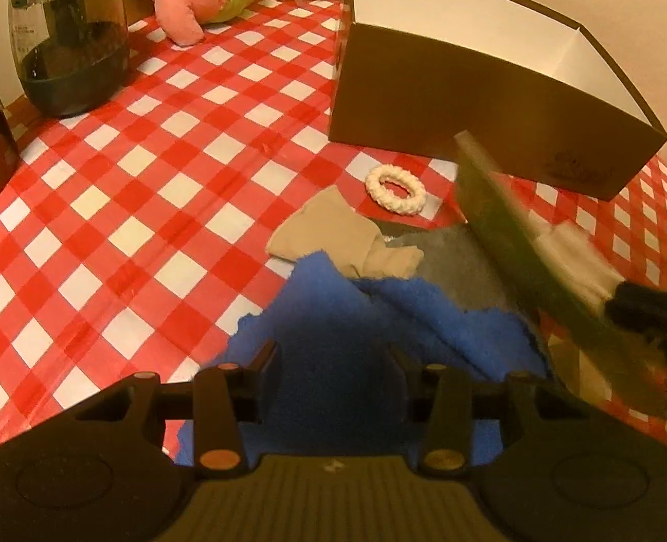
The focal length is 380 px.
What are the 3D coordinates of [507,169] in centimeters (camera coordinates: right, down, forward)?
(17.1, -9.8, 33.8)

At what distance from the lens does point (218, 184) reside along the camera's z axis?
0.286m

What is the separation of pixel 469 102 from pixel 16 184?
403mm

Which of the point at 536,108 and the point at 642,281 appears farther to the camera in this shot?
the point at 642,281

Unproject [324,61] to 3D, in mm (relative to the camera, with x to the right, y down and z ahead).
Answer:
(-11, -237, 389)

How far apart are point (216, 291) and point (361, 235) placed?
10.1 cm

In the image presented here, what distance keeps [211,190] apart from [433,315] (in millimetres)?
191

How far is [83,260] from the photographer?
0.235 metres

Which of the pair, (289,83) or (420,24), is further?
(420,24)

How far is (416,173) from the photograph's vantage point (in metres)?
0.323

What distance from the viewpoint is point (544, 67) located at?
45.1 cm

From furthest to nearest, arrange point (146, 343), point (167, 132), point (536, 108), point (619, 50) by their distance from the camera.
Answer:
point (619, 50)
point (167, 132)
point (536, 108)
point (146, 343)

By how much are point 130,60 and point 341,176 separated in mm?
298

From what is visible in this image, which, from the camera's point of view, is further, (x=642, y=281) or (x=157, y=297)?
(x=642, y=281)

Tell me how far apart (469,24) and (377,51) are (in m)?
0.288

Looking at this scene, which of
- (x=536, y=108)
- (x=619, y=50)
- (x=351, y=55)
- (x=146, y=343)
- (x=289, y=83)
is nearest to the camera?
(x=146, y=343)

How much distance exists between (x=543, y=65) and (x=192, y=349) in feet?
1.898

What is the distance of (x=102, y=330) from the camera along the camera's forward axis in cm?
21.5

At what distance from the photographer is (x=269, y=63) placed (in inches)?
14.65

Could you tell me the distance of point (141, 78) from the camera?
0.336 m

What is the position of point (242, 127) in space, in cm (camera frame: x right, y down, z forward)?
(-8.1, -12.7, 31.8)

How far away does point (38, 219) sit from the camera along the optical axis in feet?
0.794

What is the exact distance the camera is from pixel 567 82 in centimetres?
42.8
